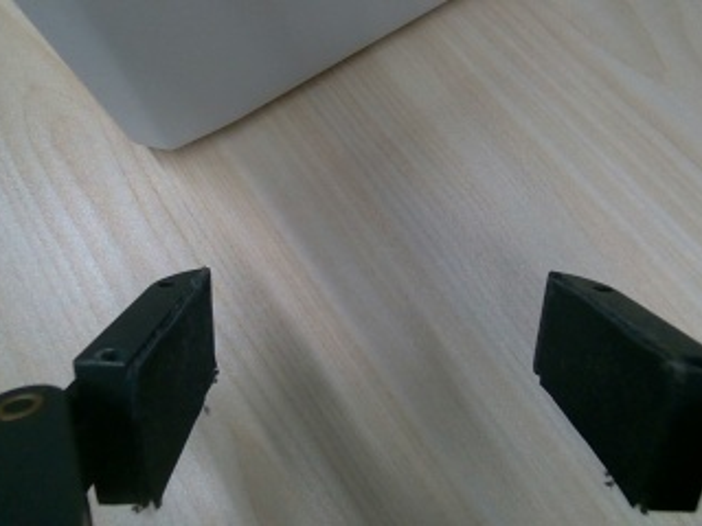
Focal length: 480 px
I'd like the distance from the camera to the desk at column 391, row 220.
About 14.0 cm from the camera.
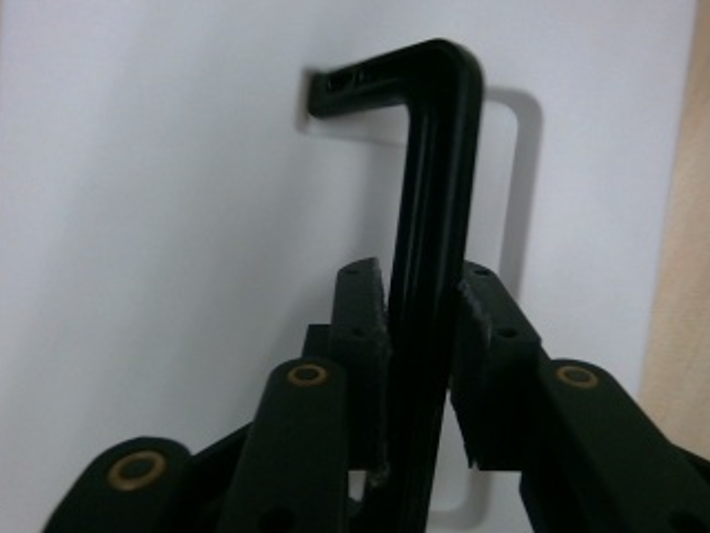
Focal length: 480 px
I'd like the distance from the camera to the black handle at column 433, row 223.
About 7.7 cm from the camera.
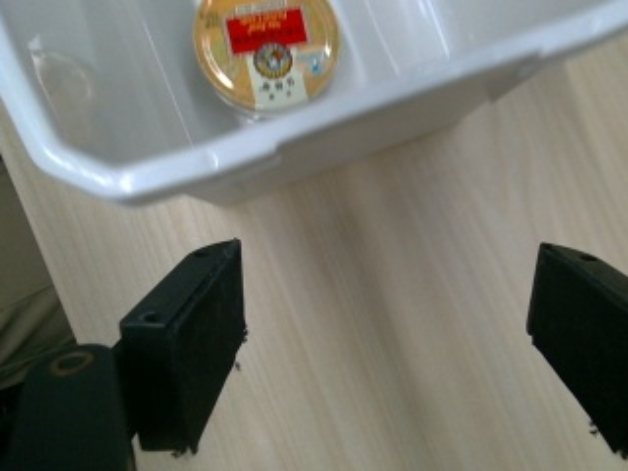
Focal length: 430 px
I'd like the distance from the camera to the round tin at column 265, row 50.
About 19.9 cm from the camera.
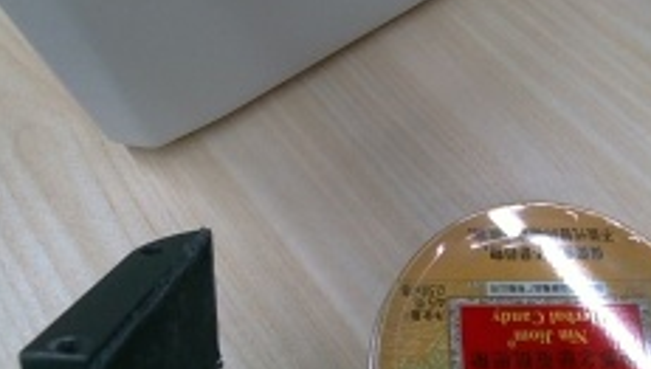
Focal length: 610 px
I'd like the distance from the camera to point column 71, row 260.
About 15.5 cm from the camera.
